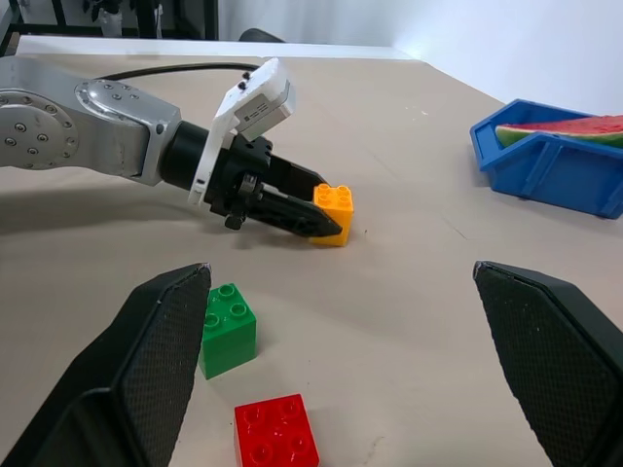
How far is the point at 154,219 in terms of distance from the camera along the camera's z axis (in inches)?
12.15

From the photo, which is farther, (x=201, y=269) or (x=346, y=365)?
(x=346, y=365)

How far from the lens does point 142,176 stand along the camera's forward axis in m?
0.277

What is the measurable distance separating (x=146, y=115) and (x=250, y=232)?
115 millimetres

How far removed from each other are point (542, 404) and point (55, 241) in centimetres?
30.1

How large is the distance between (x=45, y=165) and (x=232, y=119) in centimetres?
12.8

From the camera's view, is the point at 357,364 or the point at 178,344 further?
the point at 357,364

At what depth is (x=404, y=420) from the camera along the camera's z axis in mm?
209

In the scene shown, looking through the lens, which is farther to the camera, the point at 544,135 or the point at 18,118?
the point at 544,135

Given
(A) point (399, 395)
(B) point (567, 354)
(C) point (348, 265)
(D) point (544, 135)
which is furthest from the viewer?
(D) point (544, 135)

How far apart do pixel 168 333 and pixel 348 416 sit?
0.538 ft

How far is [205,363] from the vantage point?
20.4 centimetres

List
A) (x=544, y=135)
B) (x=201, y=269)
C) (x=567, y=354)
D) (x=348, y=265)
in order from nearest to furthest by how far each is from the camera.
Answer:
(x=567, y=354)
(x=201, y=269)
(x=348, y=265)
(x=544, y=135)

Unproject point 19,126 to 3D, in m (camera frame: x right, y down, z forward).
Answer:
(-0.174, -0.063, 0.232)

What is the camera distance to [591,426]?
62 millimetres

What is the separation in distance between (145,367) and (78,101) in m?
0.236

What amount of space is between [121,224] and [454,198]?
1.047 ft

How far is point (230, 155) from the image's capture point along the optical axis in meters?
0.264

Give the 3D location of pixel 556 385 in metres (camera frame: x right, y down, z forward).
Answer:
(0.045, 0.028, 0.070)

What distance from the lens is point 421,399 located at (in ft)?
0.723

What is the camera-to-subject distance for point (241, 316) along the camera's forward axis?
0.202 meters

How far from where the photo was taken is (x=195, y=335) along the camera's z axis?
0.089 metres

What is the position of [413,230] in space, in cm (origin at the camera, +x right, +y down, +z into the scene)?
(9.6, -0.2, 35.5)
